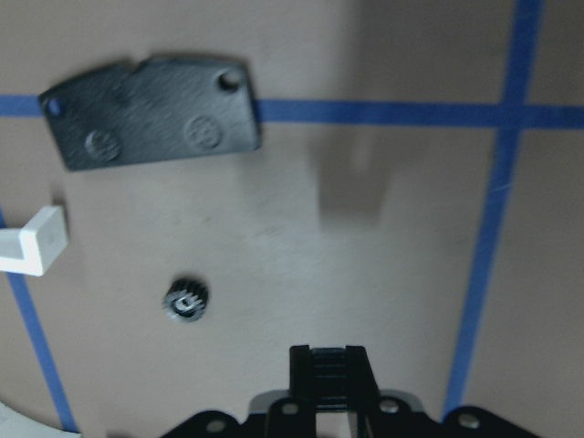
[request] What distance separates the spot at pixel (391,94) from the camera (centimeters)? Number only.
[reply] 17
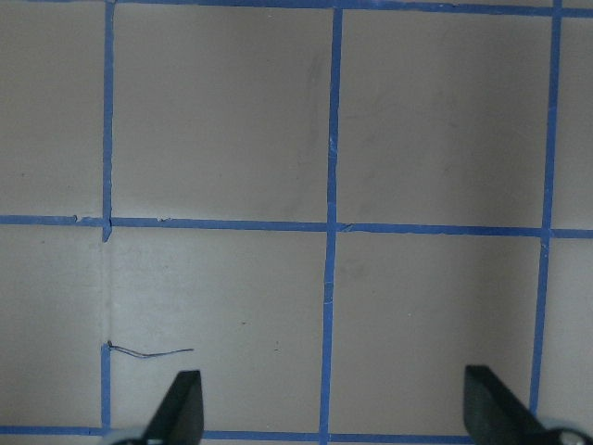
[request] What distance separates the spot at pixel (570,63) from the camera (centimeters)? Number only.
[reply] 47
